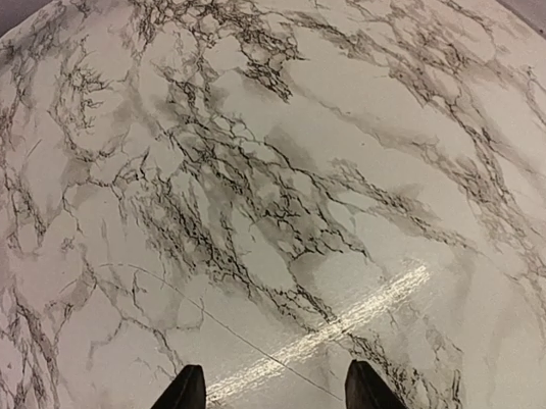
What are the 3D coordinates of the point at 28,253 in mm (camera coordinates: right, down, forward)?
(-238, 48, 283)

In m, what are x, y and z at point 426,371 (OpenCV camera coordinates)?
(0.100, 0.110, 0.199)

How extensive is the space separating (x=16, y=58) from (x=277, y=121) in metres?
0.494

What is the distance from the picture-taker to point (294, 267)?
24.2 centimetres

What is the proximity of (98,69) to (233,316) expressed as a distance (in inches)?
13.28

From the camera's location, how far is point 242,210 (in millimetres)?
267

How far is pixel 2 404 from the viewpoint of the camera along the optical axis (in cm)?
22.4

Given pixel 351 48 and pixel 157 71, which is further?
pixel 157 71

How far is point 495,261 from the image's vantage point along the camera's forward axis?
0.219 m

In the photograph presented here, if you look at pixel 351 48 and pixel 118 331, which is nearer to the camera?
pixel 118 331

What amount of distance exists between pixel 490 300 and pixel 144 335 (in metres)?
0.252

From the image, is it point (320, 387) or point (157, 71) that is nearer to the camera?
point (320, 387)

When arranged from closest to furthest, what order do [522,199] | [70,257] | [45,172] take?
[522,199] → [70,257] → [45,172]

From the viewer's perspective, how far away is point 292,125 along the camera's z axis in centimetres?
29.1

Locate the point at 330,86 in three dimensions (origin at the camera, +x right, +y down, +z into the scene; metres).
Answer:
(0.052, -0.107, 0.304)

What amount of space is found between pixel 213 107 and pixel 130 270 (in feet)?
0.534

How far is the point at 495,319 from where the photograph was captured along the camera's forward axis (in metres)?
0.203

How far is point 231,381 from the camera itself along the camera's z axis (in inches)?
8.50

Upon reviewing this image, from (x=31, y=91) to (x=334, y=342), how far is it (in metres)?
0.484

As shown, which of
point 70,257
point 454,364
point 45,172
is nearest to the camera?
point 454,364

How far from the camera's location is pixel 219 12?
0.379 m

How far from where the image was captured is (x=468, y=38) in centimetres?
30.9

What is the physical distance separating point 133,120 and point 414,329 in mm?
309
